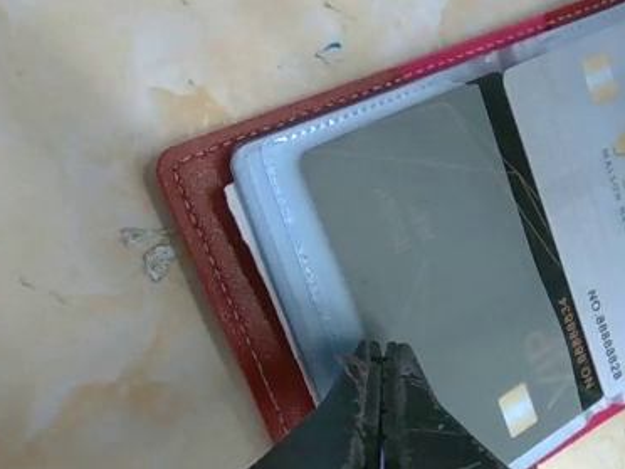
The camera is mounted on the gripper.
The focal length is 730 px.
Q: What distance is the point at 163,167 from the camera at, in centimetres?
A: 14.5 cm
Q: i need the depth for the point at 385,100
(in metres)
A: 0.159 m
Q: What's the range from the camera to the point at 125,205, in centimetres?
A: 14.5 cm
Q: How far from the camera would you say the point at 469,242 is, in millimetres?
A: 163 mm
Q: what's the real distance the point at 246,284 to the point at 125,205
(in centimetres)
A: 2.8 cm
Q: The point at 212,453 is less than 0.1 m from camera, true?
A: No
